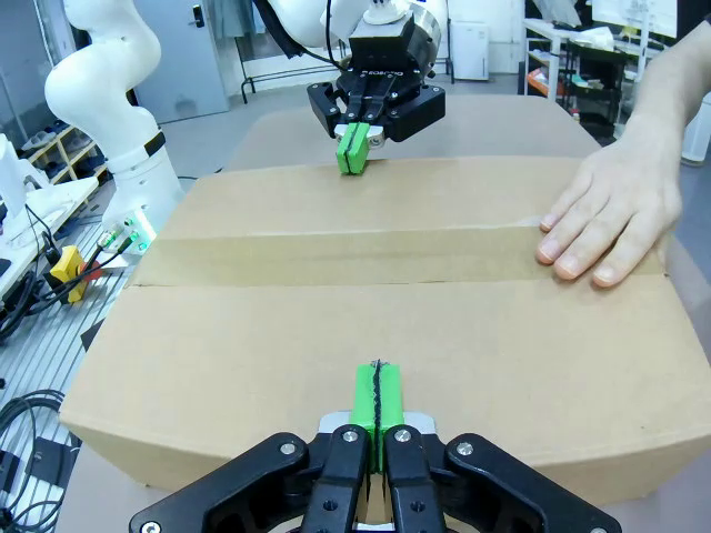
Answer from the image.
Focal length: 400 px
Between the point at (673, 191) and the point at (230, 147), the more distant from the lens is the point at (230, 147).
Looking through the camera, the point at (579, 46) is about 194 cm away.
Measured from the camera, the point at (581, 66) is 214 cm away.
